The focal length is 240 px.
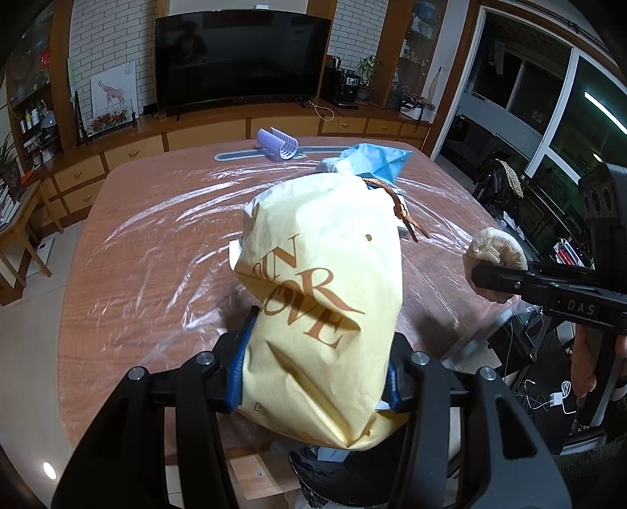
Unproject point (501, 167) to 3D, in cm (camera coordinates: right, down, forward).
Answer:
(145.1, -67.9, 131.6)

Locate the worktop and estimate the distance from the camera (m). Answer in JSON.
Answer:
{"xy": [157, 251], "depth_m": 0.221}

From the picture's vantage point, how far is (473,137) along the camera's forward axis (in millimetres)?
2630

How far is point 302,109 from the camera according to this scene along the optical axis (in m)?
1.615

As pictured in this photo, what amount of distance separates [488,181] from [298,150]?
168.5 centimetres

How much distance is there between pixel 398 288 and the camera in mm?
84

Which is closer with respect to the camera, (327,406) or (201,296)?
(327,406)

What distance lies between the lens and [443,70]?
5.649ft

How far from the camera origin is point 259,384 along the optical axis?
7.1 centimetres

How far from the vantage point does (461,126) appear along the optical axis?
2.723 m

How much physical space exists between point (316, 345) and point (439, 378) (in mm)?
43

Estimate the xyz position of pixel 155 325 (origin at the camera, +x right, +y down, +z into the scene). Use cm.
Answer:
(-13.4, 6.0, 17.1)

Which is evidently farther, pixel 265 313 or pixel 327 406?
pixel 265 313

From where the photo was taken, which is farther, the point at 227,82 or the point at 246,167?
the point at 227,82

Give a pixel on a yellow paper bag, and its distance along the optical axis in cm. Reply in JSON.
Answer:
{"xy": [321, 305], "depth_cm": 7.8}

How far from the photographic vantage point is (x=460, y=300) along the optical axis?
24.0 cm

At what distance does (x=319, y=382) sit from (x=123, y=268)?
0.242 metres

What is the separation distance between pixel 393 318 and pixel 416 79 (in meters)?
3.036

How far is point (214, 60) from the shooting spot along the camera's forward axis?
1.108 meters

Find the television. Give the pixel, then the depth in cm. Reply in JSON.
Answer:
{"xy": [243, 59], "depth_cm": 119.3}
